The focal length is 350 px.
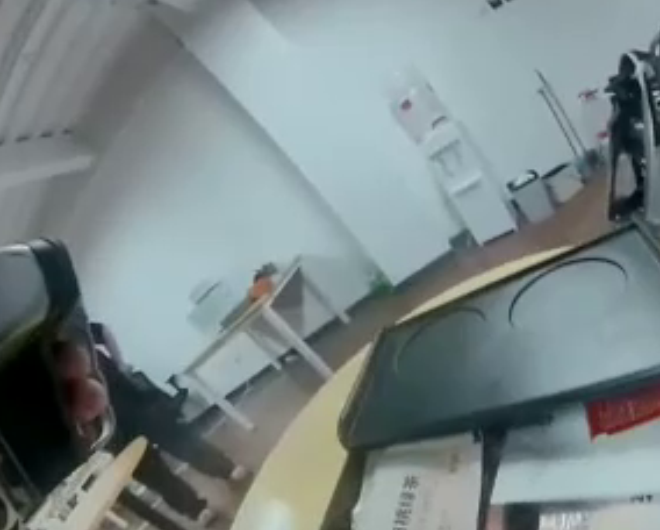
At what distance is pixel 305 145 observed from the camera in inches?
155.04

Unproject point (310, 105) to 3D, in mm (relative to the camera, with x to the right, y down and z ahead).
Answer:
(-207, -1714, 3835)

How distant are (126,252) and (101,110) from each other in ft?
6.16

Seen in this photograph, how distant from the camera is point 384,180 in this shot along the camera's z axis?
156.17 inches

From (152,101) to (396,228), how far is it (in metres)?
3.30

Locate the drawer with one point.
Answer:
(582, 491)

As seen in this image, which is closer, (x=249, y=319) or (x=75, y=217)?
(x=249, y=319)

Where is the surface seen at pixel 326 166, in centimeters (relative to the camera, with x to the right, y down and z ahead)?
(-3.8, -108.7, 397.4)

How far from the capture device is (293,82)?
3.78 m

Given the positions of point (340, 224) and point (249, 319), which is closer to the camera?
point (249, 319)

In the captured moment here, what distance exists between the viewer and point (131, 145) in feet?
13.87

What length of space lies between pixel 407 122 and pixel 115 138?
3508 millimetres

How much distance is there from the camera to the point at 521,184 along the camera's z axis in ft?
11.63

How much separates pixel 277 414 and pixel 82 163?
13.464 ft

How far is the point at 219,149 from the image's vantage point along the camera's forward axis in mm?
4211

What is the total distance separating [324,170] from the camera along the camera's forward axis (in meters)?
3.99

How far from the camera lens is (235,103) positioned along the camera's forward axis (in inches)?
160.49
